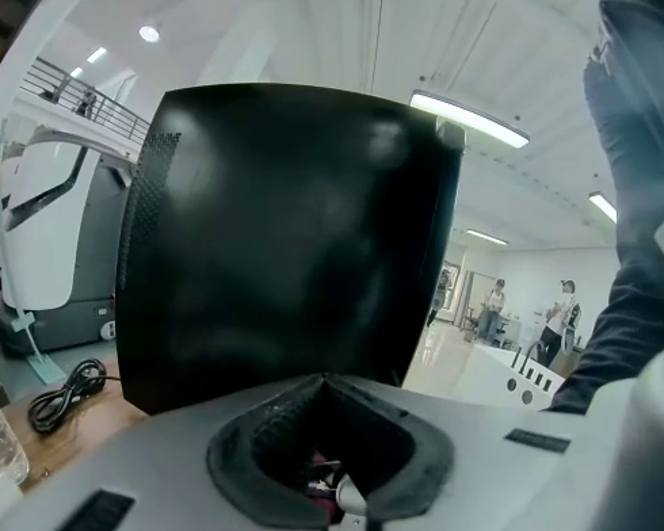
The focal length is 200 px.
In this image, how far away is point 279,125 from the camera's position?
185mm

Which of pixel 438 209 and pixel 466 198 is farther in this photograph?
pixel 466 198

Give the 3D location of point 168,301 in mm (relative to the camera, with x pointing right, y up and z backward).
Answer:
(-191, -41, -197)

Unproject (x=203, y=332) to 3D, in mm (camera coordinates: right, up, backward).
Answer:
(-144, -75, -199)

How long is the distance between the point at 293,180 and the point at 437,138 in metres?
0.16

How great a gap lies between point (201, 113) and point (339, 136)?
0.17 metres

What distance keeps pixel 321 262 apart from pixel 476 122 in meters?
2.22

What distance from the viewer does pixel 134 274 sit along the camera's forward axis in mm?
196

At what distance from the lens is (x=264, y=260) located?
0.639 ft

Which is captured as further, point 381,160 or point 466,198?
point 466,198

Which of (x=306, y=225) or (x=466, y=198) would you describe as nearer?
(x=306, y=225)

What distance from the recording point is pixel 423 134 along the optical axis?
18.5 centimetres

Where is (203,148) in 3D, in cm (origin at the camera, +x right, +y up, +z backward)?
(-13.9, 13.2, -18.6)

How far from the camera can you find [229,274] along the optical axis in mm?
195

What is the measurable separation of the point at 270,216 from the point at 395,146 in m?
0.14

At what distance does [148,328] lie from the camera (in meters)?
0.20

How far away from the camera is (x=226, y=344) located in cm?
20.0

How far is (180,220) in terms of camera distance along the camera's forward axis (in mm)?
192

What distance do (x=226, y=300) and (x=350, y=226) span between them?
0.15m

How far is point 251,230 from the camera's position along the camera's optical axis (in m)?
0.19

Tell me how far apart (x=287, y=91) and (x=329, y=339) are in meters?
0.27
